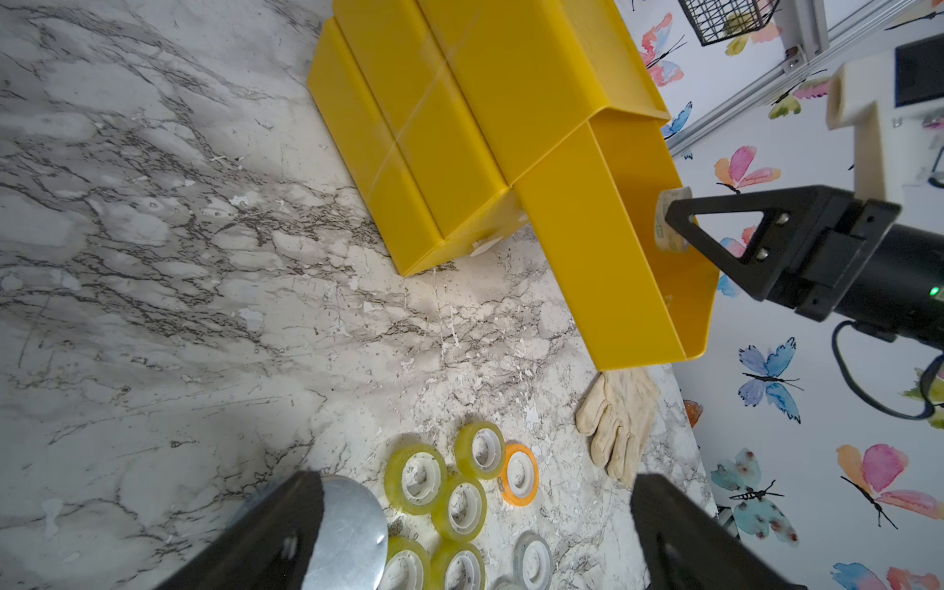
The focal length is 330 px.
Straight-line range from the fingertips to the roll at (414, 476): 196 millimeters.
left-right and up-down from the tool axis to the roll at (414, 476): 50 millimeters left, then 150 millimeters down.
